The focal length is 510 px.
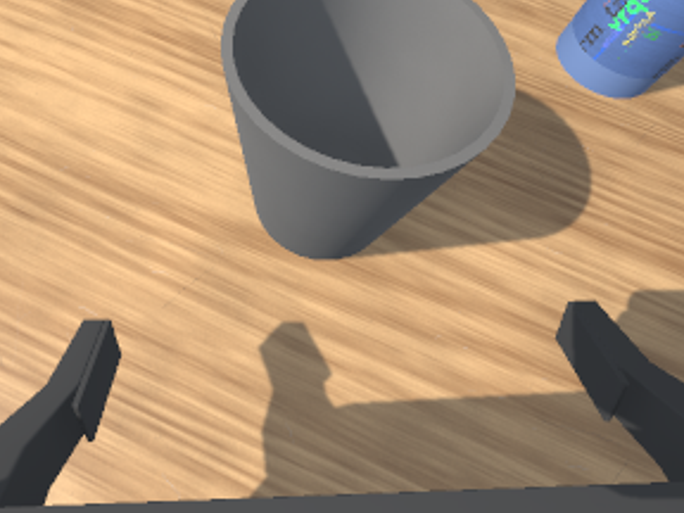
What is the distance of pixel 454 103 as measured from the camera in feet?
0.519

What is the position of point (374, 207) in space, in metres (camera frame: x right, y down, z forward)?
(0.008, -0.013, 0.137)

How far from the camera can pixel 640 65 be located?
0.237 meters

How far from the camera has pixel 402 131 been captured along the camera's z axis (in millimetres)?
187

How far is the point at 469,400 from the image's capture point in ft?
0.621

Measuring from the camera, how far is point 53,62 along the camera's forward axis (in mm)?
205

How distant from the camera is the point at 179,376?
0.564ft

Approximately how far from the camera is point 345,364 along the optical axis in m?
0.185

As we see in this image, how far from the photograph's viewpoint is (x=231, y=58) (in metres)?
0.120

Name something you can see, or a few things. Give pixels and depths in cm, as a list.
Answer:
- cup (357, 93): 18.8 cm

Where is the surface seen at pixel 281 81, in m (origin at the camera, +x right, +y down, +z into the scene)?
(-0.022, -0.061, 0.171)
